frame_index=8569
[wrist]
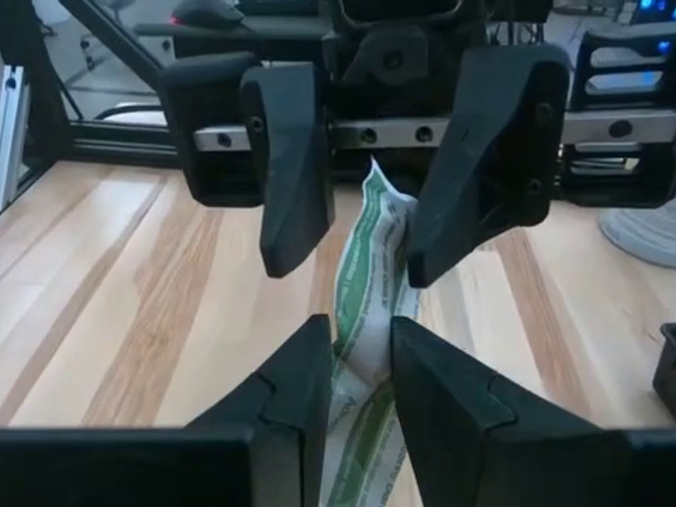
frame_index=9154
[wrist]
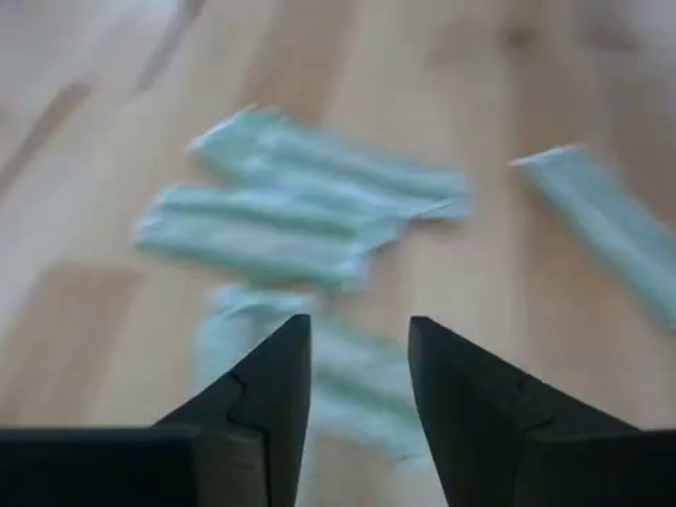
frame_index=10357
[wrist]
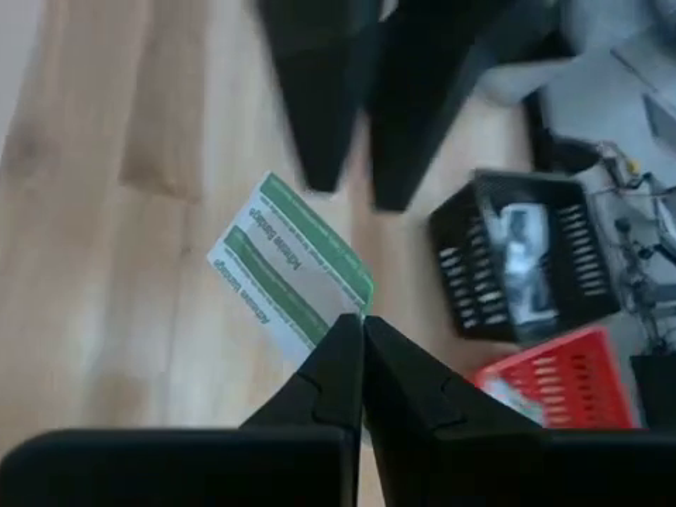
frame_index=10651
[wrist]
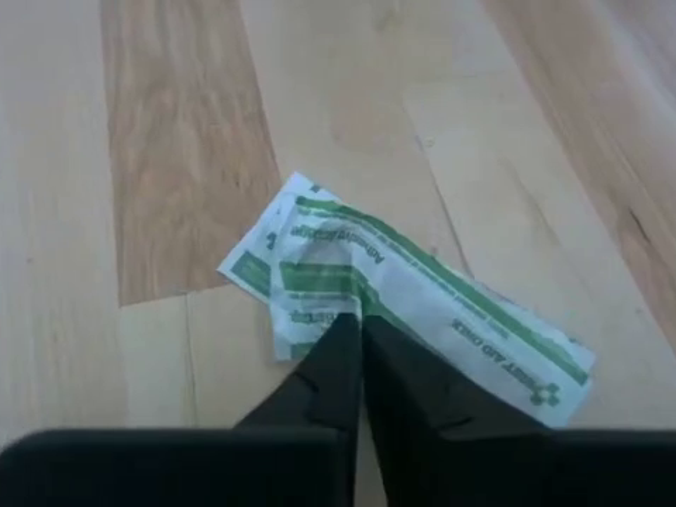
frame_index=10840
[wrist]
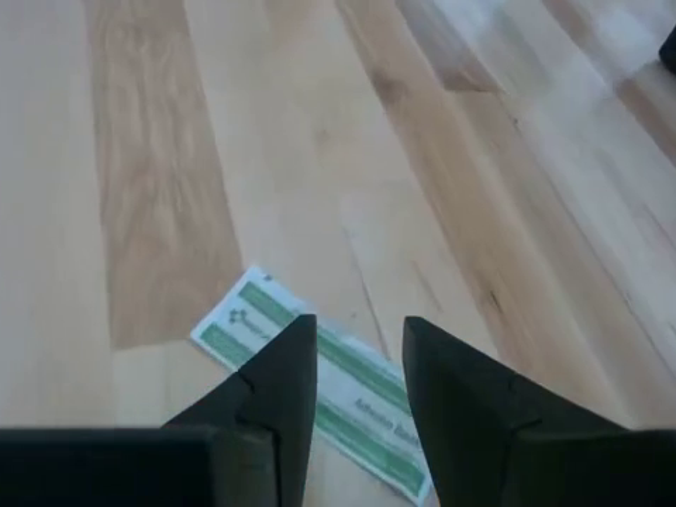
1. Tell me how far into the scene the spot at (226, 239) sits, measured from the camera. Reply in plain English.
By my estimate, the spot at (226, 239) is 16.8 cm from the camera.
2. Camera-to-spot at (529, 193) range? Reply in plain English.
Relative to the camera, the spot at (529, 193) sits at a depth of 22.6 cm.
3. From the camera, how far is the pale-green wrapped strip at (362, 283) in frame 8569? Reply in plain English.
Along the camera's viewing axis, the pale-green wrapped strip at (362, 283) in frame 8569 is 10.3 cm out.
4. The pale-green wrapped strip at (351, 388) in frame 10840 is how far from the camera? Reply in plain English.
Along the camera's viewing axis, the pale-green wrapped strip at (351, 388) in frame 10840 is 14.9 cm out.
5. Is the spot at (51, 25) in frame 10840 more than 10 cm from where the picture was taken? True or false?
true
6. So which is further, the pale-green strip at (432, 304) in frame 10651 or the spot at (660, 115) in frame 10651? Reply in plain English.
In terms of distance to the camera, between the pale-green strip at (432, 304) in frame 10651 and the spot at (660, 115) in frame 10651 the larger belongs to the spot at (660, 115) in frame 10651.
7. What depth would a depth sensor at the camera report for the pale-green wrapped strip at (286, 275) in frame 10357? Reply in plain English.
The pale-green wrapped strip at (286, 275) in frame 10357 has a depth from the camera of 11.9 cm.
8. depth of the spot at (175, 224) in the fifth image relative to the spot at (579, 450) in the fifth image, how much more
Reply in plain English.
Relative to the camera, the spot at (175, 224) in the fifth image is deeper than the spot at (579, 450) in the fifth image by 11.9 cm.
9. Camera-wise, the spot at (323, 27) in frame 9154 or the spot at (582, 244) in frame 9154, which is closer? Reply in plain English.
Of the spot at (323, 27) in frame 9154 and the spot at (582, 244) in frame 9154, the lower depth value goes to the spot at (582, 244) in frame 9154.
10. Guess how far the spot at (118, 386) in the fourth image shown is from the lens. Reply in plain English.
Seen from the camera, the spot at (118, 386) in the fourth image shown lies at a depth of 9.5 cm.
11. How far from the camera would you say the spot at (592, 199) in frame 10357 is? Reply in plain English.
The spot at (592, 199) in frame 10357 sits 38.0 cm from the camera.
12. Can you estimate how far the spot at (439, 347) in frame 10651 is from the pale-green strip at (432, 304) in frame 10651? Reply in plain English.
The real-world distance between the pale-green strip at (432, 304) in frame 10651 and the spot at (439, 347) in frame 10651 is approximately 1.0 cm.
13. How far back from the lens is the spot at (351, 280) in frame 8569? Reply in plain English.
The camera sees the spot at (351, 280) in frame 8569 at a depth of 10.4 cm.
